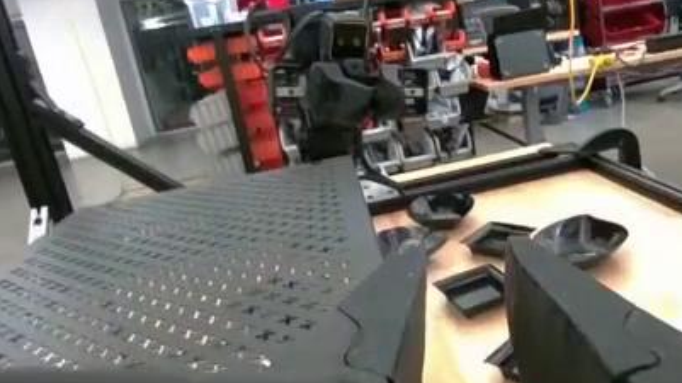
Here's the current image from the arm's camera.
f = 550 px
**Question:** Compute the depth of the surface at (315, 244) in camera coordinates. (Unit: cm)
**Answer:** Roughly 29.3 cm

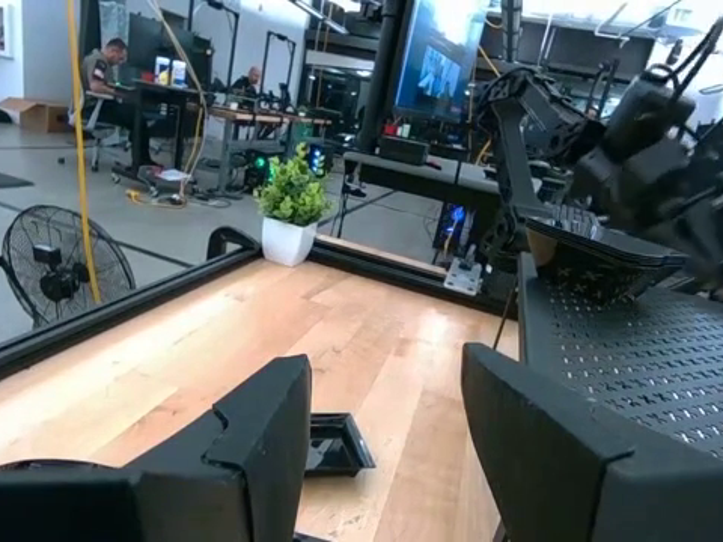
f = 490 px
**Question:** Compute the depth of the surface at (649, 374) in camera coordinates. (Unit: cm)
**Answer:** Roughly 26.3 cm

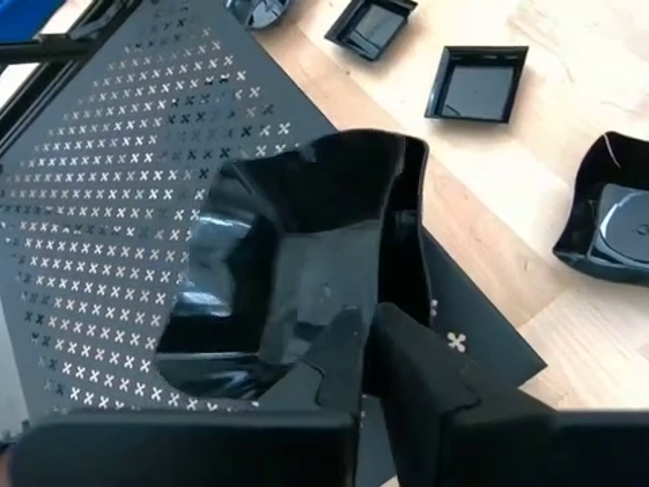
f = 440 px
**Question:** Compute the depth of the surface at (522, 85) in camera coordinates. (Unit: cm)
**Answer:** Roughly 32.3 cm

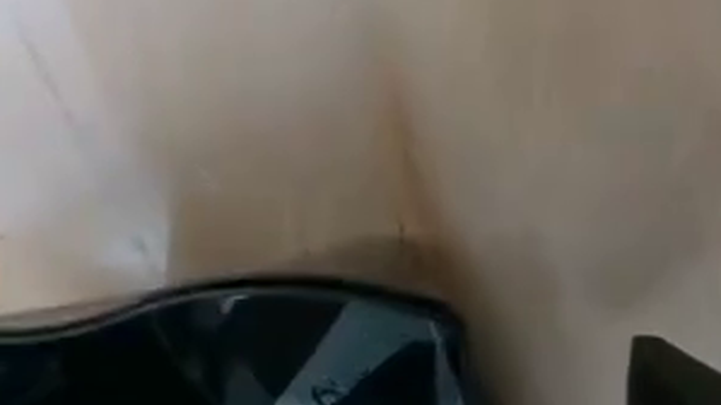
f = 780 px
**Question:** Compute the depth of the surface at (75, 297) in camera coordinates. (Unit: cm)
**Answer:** Roughly 16.3 cm

